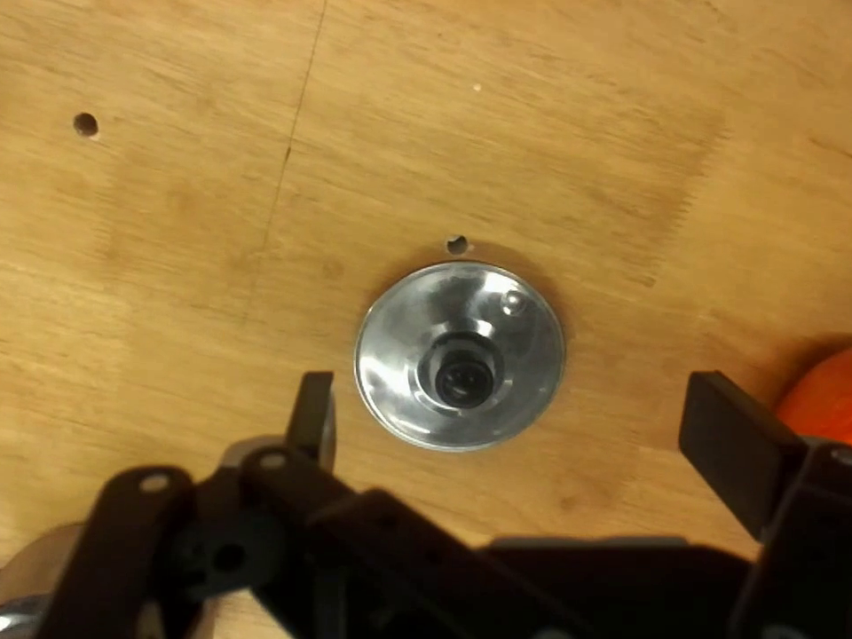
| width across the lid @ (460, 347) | 3.8 inches |
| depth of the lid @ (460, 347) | 11.6 inches |
